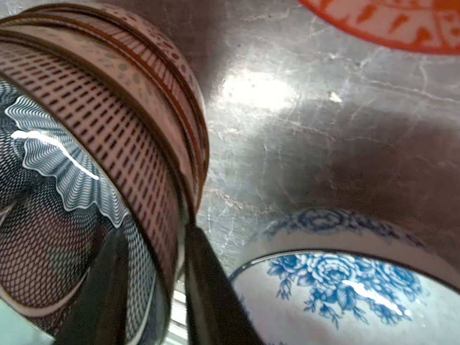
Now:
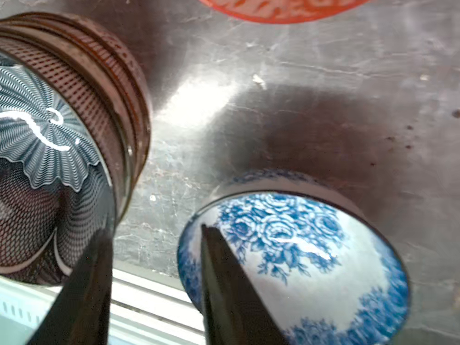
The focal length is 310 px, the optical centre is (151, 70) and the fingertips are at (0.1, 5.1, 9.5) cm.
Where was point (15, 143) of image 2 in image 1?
[47, 155]
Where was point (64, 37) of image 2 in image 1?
[108, 44]
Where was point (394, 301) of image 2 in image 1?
out of view
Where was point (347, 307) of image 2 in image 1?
out of view
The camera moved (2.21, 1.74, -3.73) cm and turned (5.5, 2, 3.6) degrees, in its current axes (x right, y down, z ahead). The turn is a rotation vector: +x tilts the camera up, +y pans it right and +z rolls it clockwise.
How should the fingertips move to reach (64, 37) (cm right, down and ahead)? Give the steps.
Same point in image 1: (108, 44)
Lens distortion: small
Corrected for the turn = (108, 44) rotated by (-5.5, -2, -3.6) degrees = (96, 77)
Disparity in y = 77 - 37 = 40 px
Pixels from centre = 77 - 70 = 7 px
Depth = (focal length * move down - pixels from centre * move ahead) / disparity = (310 * 1.74 - 7 * (-3.73)) / 40 = (539.4 - (-26.11)) / 40 = 565.51 / 40 = 14.1 cm
Right of the camera = (x - centre x) * depth / focal length = (64 - 151) * 14.1 / 310 = -4.0 cm
Down from the camera = (y - centre y) * depth / focal length = (37 - 70) * 14.1 / 310 = -1.5 cm
Offset = (right, down, depth) - fingertips = (-4.0, -1.5, 14.1) - (0.1, 5.1, 9.5) = (-4.1, -6.6, 4.6) cm
Is that point where the fingertips would close? no
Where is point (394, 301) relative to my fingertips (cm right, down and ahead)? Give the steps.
Same point in image 1: out of view, so can't triangulate
Depth by eye ≈ 16.1 cm
Right of the camera ≈ 12.7 cm
Down from the camera ≈ 11.2 cm
Offset = (right, down, depth) - fingertips = (12.7, 11.2, 16.1) - (0.1, 5.1, 9.5) = (12.6, 6.1, 6.6) cm
Is that point where the fingertips would close? no
